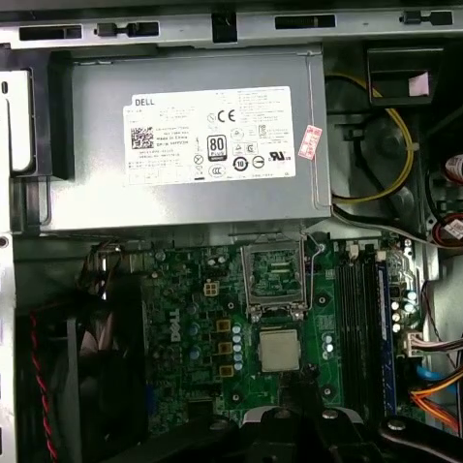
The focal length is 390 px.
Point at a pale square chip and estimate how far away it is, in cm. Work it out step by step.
Position in the image: (279, 346)
Endpoints: (279, 330), (279, 371)
Size in pixels = 371 - 330 = 41 px
Real size: about 3.3 cm
Distance = focal length * real size / size in pixels = 390 * 3.3 / 41 = 31.4 cm
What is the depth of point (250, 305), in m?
0.310
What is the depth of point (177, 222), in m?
0.175
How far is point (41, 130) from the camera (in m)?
0.164
